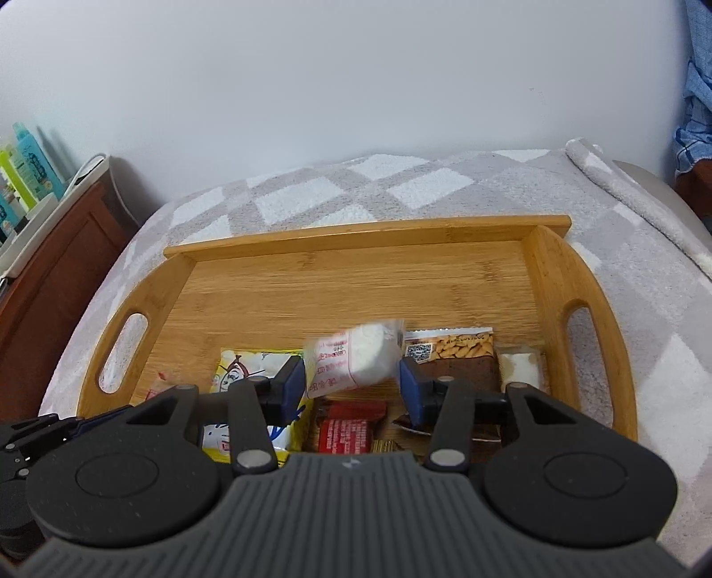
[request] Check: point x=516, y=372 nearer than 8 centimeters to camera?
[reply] No
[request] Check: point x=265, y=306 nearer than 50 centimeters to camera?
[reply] Yes
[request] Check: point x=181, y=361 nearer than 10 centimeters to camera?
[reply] No
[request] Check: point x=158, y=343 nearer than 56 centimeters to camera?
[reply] Yes
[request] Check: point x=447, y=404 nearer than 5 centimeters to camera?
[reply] No
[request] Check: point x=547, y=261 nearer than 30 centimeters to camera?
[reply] Yes
